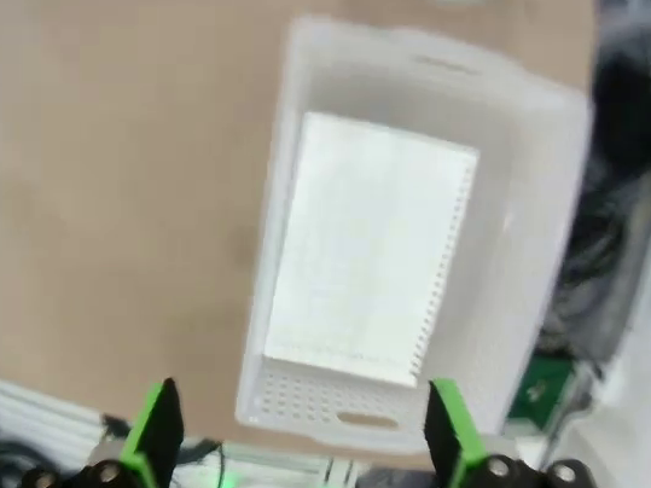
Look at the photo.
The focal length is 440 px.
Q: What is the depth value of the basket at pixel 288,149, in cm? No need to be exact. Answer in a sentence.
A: The distance from the camera to the basket at pixel 288,149 is 27 centimeters.
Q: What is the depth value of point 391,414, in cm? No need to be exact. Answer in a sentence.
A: The distance from the camera to point 391,414 is 35 centimeters.
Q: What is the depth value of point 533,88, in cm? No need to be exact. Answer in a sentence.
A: The distance from the camera to point 533,88 is 28 centimeters.
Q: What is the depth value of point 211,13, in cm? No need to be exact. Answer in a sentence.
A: The distance from the camera to point 211,13 is 31 centimeters.
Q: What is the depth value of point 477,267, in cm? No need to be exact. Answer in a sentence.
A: The distance from the camera to point 477,267 is 37 centimeters.
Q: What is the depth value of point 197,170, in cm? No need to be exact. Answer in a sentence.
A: The distance from the camera to point 197,170 is 34 centimeters.
